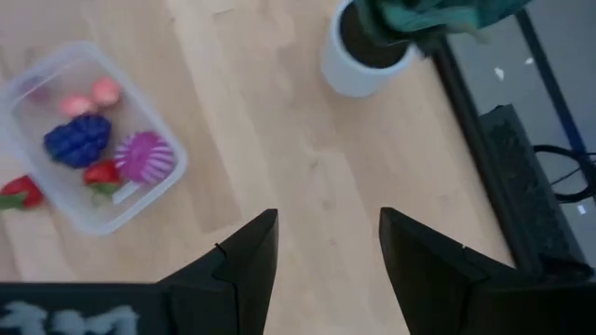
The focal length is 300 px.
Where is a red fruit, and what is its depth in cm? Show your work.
Pixel: (21, 195)
Edge pixels: (21, 177), (21, 208)
Apparent size = 208 - 177 = 31 px
Actual size ≈ 3.2 cm
Depth = focal length · actual size / apparent size = 300 · 3.2 / 31 = 31.0 cm
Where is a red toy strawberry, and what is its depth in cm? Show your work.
Pixel: (102, 180)
Edge pixels: (96, 164), (108, 195)
Apparent size = √((108 - 96)² + (195 - 164)²) = 33 px
Actual size ≈ 3.4 cm
Depth = focal length · actual size / apparent size = 300 · 3.4 / 33 = 30.9 cm
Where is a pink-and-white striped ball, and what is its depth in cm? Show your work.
Pixel: (145, 159)
Edge pixels: (119, 171), (169, 146)
Apparent size = √((169 - 119)² + (171 - 146)²) = 56 px
Actual size ≈ 5.3 cm
Depth = focal length · actual size / apparent size = 300 · 5.3 / 56 = 28.4 cm
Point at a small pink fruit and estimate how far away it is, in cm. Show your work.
Pixel: (106, 87)
Edge pixels: (106, 77), (106, 106)
Apparent size = 106 - 77 = 29 px
Actual size ≈ 3.1 cm
Depth = focal length · actual size / apparent size = 300 · 3.1 / 29 = 32.1 cm
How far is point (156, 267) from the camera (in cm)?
33.0
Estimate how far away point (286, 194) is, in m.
0.356
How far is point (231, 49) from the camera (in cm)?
36.6
